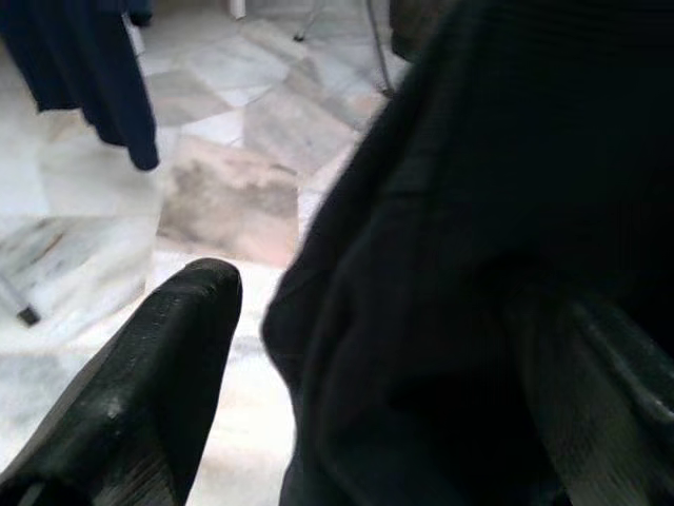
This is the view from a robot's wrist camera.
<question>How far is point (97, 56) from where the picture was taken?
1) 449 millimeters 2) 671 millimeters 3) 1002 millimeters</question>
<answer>2) 671 millimeters</answer>
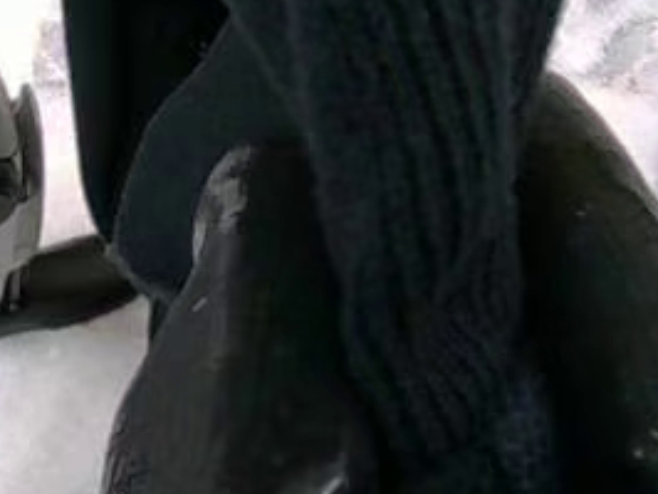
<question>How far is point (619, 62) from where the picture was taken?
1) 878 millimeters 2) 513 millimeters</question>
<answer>1) 878 millimeters</answer>
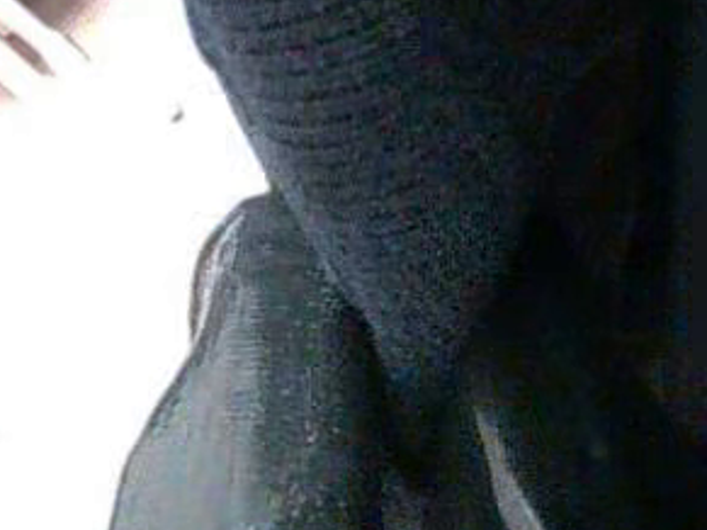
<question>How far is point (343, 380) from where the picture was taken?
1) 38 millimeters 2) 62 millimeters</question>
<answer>2) 62 millimeters</answer>
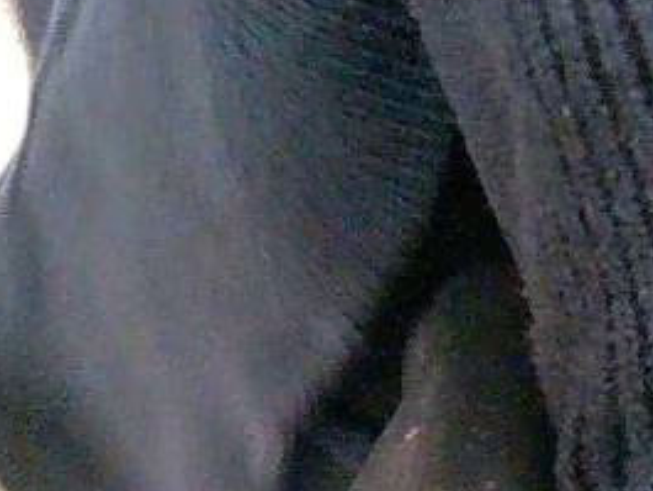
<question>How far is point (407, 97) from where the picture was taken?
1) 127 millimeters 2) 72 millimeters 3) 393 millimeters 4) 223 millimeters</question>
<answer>2) 72 millimeters</answer>
